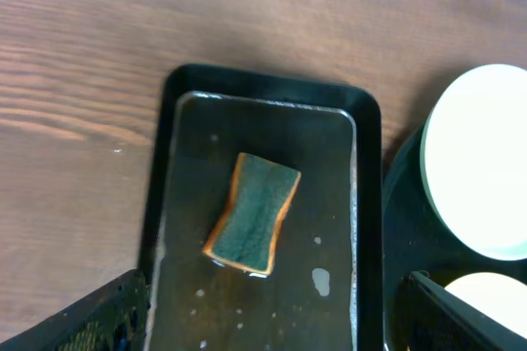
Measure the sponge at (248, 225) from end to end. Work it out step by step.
True span ≈ 8.7 cm
Endpoints: (235, 266), (270, 162)
Span in pixels = √((270 - 235)² + (266 - 162)²) = 110 px
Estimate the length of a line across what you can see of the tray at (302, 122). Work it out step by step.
True span ≈ 19.0 cm
Endpoints: (147, 207), (380, 207)
Span in pixels = 380 - 147 = 233 px
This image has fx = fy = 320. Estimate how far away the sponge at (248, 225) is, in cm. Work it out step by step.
Depth = focal length × true span / span in pixels = 320 × 8.7 / 110 = 25.3 cm
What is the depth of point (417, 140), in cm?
31.7
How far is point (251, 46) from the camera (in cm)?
31.3
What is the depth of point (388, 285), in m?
0.287
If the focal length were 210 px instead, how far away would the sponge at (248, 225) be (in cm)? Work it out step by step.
Depth = focal length × true span / span in pixels = 210 × 8.7 / 110 = 16.6 cm
